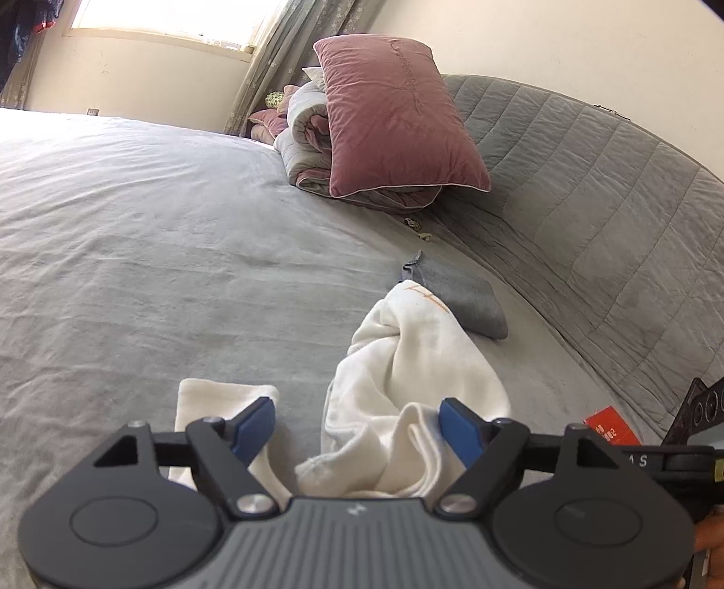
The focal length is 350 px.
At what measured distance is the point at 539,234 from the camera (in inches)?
32.47

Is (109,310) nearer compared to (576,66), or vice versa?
(109,310)

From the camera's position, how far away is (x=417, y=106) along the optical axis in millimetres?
785

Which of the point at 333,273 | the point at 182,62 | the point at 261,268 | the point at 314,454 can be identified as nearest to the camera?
the point at 314,454

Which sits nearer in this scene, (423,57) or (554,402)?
(554,402)

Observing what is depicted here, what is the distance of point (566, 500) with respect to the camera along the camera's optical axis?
5.2cm

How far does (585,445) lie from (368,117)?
0.85 m

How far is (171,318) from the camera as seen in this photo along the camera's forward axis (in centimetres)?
30.2

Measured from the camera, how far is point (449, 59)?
1.36 metres

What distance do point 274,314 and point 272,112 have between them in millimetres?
1825

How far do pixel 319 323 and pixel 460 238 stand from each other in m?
0.76

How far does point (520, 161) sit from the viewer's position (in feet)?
3.10

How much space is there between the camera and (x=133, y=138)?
78.3cm

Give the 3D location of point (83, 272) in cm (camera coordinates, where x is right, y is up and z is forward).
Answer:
(-30.1, 3.0, 28.7)

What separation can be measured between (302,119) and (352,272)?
0.58 meters

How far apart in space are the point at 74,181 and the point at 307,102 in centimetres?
69.7

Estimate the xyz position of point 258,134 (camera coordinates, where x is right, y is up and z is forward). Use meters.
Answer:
(-0.608, 0.968, 1.856)

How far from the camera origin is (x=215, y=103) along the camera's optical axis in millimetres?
1944

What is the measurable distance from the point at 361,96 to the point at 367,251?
1.447ft

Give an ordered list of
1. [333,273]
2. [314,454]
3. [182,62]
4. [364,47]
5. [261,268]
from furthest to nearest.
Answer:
[182,62], [364,47], [333,273], [261,268], [314,454]

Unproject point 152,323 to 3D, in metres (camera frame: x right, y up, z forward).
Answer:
(-0.197, -0.024, 0.284)

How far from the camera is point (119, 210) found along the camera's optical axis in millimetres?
427

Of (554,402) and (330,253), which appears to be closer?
(554,402)
